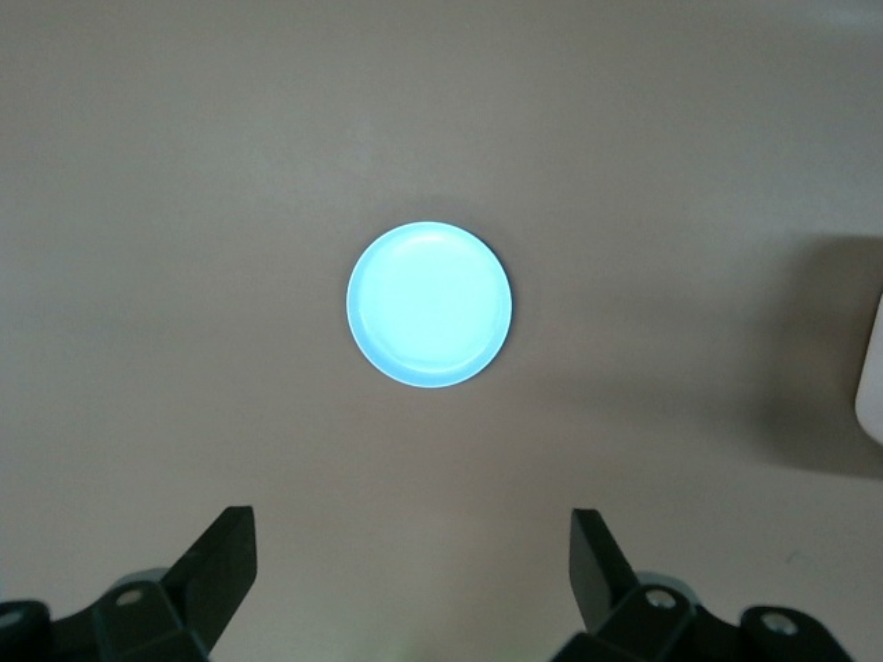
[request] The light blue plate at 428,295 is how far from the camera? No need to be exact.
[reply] 61 centimetres
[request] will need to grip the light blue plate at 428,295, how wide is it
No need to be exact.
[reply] 19 centimetres
